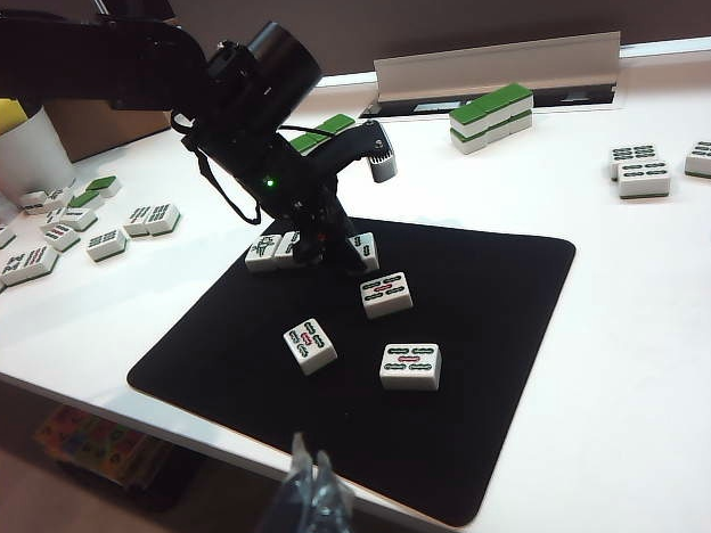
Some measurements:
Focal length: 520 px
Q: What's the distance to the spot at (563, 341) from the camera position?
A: about 16.0 inches
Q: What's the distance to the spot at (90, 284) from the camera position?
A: about 26.7 inches
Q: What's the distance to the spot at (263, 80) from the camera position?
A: about 16.0 inches
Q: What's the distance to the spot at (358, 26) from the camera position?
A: about 33.9 inches
